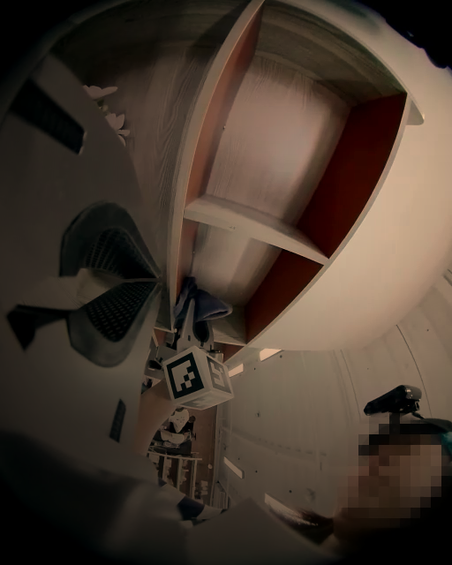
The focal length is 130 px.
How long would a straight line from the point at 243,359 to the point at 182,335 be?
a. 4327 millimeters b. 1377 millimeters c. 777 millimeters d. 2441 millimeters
a

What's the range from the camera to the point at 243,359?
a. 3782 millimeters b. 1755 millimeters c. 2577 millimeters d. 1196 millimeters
a

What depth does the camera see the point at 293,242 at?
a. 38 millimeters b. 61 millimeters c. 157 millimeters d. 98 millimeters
c

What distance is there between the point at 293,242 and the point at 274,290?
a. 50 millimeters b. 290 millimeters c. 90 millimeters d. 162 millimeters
d

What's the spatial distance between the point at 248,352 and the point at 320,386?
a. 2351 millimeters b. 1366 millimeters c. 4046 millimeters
a

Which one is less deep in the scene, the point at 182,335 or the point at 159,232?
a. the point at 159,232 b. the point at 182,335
b

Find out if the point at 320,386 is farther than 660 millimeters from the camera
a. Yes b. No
a

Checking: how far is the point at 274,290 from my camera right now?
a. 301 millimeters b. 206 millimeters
a

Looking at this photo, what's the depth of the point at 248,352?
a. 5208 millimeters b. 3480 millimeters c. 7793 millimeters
b

